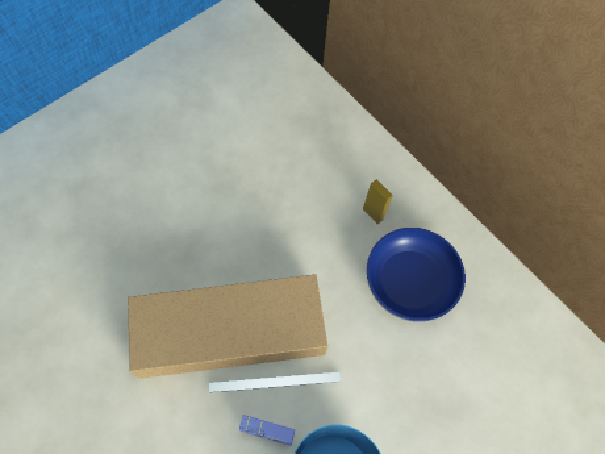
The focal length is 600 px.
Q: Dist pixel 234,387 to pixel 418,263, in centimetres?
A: 24
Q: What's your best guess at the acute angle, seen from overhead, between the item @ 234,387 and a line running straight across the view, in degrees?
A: 6
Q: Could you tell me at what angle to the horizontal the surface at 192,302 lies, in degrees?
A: 0
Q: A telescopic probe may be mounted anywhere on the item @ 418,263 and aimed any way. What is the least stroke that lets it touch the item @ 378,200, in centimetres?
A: 2
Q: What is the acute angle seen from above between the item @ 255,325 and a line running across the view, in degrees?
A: 8
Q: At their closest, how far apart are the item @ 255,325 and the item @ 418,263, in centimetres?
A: 5
